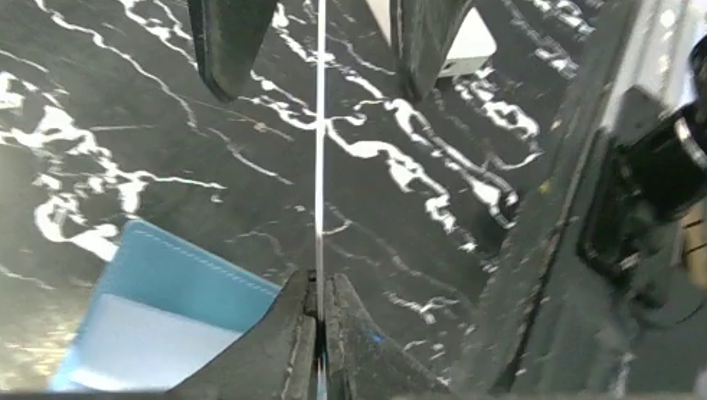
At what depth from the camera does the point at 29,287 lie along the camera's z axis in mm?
265

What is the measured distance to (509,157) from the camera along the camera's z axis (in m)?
0.43

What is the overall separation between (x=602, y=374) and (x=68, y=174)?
12.66 inches

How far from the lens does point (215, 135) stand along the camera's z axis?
0.34 metres

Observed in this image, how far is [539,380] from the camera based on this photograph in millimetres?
359

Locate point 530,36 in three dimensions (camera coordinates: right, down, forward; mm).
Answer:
(144, -133, 515)

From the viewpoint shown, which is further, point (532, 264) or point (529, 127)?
point (529, 127)

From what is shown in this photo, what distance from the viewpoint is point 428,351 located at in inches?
13.14

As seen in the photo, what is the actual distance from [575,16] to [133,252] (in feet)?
1.53

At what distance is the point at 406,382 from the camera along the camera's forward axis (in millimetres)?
81

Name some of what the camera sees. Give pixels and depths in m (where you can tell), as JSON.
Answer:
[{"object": "blue card holder", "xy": [147, 318], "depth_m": 0.244}, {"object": "credit card", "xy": [321, 117]}]

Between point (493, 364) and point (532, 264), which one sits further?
point (532, 264)

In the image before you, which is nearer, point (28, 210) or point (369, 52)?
point (28, 210)

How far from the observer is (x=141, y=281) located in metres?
0.23

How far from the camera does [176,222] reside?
12.15 inches

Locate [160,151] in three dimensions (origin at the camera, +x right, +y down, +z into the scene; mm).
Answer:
(-101, -25, 323)

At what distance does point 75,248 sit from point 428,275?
0.19 metres

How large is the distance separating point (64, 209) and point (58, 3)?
0.422ft
